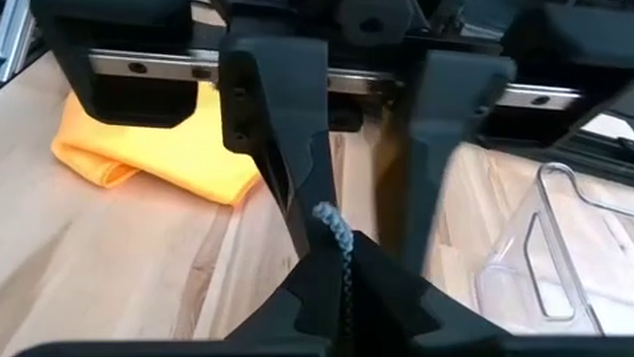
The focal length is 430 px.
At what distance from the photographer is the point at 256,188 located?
1.166 ft

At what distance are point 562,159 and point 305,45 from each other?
0.492 meters

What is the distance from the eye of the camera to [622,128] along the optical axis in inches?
24.50

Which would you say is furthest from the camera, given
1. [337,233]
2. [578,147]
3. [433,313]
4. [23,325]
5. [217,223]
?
[578,147]

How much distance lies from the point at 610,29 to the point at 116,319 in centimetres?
27.3

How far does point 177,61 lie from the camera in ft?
0.470

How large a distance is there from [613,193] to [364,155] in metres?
0.301

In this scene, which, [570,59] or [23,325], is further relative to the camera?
[23,325]

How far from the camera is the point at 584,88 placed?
0.499ft

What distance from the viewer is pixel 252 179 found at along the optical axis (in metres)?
0.346

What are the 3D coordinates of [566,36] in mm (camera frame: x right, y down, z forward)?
(81, -46, 141)

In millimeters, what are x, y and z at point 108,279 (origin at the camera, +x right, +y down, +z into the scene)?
(-130, 63, 264)

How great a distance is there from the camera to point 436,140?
0.459 ft

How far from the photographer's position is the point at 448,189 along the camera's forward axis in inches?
16.72

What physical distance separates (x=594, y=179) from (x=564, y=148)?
1.90 inches

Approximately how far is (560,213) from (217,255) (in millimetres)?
350

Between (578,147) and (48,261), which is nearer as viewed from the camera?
(48,261)

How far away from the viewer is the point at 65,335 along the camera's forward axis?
9.23 inches

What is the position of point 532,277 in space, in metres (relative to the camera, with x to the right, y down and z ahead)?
(0.180, 0.083, 0.367)

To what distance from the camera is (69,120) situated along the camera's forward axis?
326 mm

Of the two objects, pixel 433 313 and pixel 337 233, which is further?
pixel 337 233

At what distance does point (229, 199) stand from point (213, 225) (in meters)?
0.025

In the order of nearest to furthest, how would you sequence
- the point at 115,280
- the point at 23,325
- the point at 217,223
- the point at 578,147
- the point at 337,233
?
the point at 337,233 < the point at 23,325 < the point at 115,280 < the point at 217,223 < the point at 578,147
